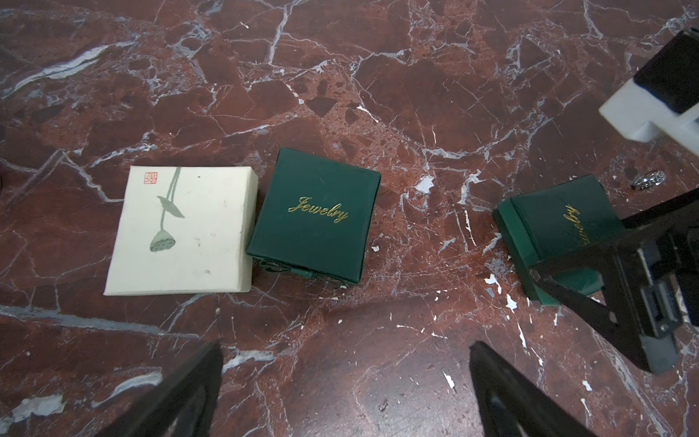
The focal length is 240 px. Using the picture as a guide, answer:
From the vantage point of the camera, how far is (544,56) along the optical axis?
0.298m

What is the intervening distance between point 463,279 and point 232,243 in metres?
0.193

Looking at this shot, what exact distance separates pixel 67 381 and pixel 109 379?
0.091 ft

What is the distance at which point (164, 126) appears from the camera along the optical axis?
0.234 m

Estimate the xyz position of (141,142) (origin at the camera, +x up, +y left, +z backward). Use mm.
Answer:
(66, 192, -228)

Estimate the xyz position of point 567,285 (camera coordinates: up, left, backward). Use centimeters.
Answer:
(-4.8, -16.5, -18.4)

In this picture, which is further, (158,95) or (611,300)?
(158,95)

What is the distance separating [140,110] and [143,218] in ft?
0.420

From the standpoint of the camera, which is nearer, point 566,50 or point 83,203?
point 83,203

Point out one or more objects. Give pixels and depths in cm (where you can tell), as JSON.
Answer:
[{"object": "white box", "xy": [182, 231], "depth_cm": 17.4}, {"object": "silver ring", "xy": [648, 179]}, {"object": "marble", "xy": [416, 94], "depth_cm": 26.7}]

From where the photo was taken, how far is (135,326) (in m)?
0.189

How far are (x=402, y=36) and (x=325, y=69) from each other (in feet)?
0.337

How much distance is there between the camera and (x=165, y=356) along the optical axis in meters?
0.185

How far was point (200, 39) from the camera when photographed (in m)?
0.264

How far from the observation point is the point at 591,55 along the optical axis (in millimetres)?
305

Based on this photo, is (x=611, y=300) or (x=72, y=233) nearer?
(x=611, y=300)

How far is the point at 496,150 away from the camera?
0.843 feet

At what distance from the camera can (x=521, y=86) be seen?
283mm
